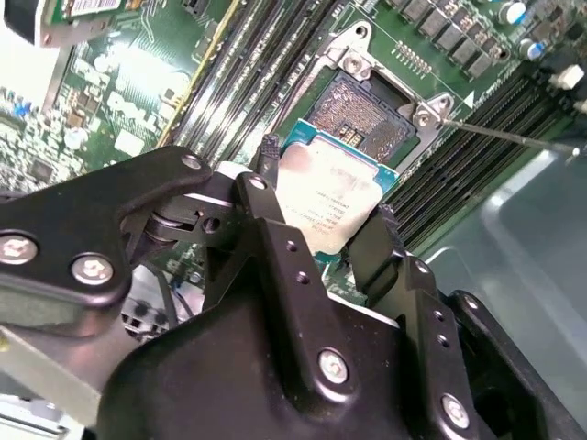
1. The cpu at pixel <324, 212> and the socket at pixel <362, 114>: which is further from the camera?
the socket
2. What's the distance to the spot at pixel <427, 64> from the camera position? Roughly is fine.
174 millimetres
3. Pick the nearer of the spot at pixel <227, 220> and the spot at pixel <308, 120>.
the spot at pixel <227, 220>
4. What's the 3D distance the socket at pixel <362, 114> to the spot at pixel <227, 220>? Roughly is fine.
111 millimetres
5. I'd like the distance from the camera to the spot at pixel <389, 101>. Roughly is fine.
184 millimetres
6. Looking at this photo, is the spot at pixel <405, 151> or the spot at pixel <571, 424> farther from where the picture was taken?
the spot at pixel <405, 151>
